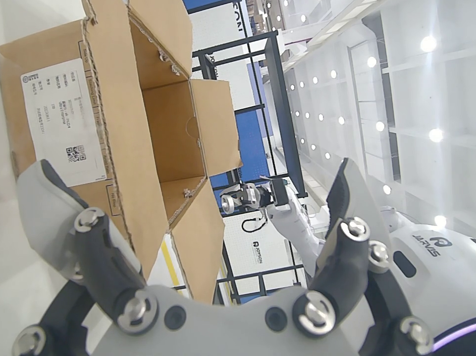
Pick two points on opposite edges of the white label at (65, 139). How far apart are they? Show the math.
Actual size ≈ 12.7 cm
Opposite edges: (50, 66), (75, 185)
Apparent size = √((75 - 50)² + (185 - 66)²) = 122 px
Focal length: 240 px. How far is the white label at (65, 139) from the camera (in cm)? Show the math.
Depth = focal length · actual size / apparent size = 240 · 12.7 / 122 = 25.0 cm
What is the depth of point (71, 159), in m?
0.244
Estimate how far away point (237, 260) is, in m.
3.640
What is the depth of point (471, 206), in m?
3.754
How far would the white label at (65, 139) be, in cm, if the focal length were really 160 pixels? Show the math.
Depth = focal length · actual size / apparent size = 160 · 12.7 / 122 = 16.7 cm
